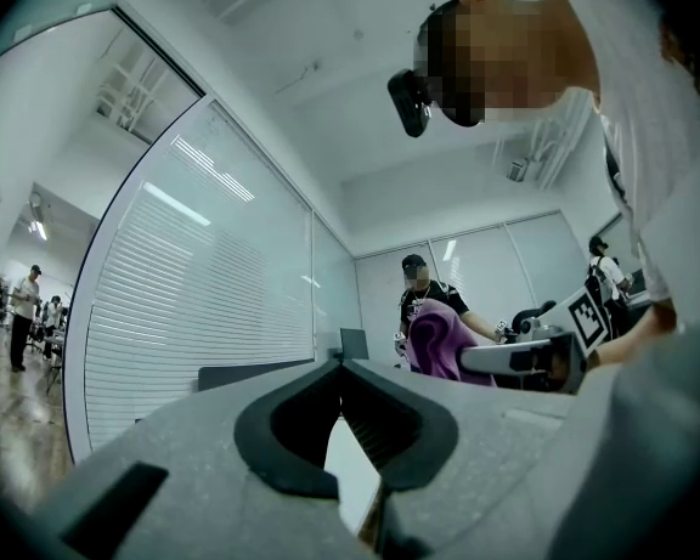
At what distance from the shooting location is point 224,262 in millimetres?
736

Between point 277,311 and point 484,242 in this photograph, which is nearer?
point 277,311

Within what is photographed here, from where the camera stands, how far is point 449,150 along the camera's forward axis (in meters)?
2.450

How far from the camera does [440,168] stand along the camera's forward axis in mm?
2611

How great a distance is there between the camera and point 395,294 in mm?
2491

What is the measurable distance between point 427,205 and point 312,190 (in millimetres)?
1746

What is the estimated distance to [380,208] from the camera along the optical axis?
2800mm

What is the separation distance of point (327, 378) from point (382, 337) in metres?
2.458

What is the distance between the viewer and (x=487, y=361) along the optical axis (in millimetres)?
153

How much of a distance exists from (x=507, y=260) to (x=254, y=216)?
2.918m

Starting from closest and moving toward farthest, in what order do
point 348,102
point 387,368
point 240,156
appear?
point 387,368, point 240,156, point 348,102

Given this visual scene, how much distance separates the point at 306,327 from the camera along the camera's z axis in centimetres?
126.9

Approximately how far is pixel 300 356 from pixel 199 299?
0.733 metres

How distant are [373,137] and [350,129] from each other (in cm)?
37.1

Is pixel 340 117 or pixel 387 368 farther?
pixel 340 117

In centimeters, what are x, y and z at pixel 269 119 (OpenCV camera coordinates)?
(-68.2, -139.0, 118.2)

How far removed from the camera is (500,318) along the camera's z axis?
6.430ft

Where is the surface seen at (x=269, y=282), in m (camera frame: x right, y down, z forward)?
(-0.470, 0.016, 1.012)

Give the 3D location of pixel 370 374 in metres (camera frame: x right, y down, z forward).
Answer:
(0.011, 0.049, 0.089)

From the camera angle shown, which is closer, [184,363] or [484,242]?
[184,363]

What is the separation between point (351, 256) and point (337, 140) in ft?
5.659

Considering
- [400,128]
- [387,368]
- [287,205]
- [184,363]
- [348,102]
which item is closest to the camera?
[387,368]

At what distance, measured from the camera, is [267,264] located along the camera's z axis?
1.029 metres
